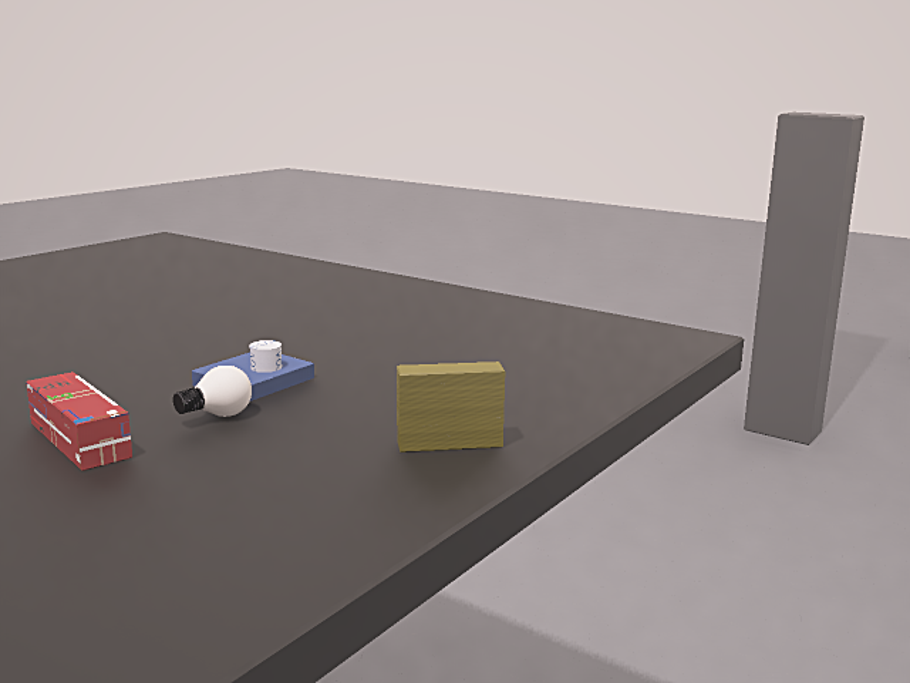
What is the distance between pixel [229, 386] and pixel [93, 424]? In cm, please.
8.9 centimeters
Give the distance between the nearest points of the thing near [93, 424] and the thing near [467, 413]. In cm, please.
14.8 centimeters
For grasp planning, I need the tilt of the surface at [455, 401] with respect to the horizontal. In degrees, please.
90°
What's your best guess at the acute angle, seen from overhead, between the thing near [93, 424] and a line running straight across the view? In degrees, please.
50°
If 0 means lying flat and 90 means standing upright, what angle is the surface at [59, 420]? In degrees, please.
89°
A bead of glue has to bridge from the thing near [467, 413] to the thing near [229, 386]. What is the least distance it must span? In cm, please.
9.9 centimeters
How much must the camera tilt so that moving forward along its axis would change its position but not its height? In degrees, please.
17°
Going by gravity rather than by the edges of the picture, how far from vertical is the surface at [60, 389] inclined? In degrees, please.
90°
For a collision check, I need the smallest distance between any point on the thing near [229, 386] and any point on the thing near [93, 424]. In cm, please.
3.9 centimeters
